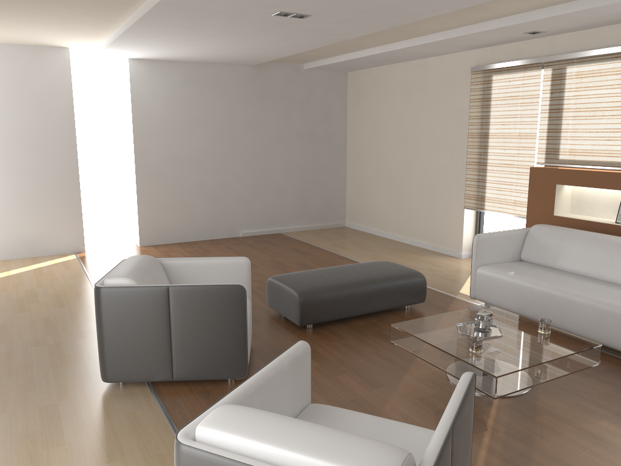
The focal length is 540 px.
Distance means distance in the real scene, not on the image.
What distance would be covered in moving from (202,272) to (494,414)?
2.15 m

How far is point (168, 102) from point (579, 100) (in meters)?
5.05

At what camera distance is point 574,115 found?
17.2ft

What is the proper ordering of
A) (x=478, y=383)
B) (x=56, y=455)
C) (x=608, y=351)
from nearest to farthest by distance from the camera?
1. (x=56, y=455)
2. (x=478, y=383)
3. (x=608, y=351)

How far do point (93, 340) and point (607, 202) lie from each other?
4.80m

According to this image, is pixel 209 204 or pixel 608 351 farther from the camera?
pixel 209 204

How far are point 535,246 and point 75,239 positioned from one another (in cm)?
557

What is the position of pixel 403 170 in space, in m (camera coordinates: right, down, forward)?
(1.32, -0.89, 7.63)

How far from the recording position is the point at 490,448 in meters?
2.70

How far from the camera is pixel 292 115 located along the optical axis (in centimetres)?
828

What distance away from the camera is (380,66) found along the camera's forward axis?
7880 millimetres

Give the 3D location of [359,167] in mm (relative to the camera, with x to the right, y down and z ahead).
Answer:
(788, -1039, 8573)

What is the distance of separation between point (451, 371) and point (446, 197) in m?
4.12

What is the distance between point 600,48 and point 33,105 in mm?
6285

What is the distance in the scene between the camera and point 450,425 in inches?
66.0

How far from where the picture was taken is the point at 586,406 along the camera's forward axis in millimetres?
3112

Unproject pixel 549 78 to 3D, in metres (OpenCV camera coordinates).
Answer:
(2.42, -1.56, 5.45)

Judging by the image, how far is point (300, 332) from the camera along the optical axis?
14.0 ft

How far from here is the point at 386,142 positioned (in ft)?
26.0

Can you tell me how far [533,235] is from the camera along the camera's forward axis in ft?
16.4

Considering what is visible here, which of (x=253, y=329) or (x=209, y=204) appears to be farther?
(x=209, y=204)

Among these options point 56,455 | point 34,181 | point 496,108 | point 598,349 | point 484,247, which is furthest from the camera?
point 34,181

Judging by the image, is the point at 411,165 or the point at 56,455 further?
the point at 411,165
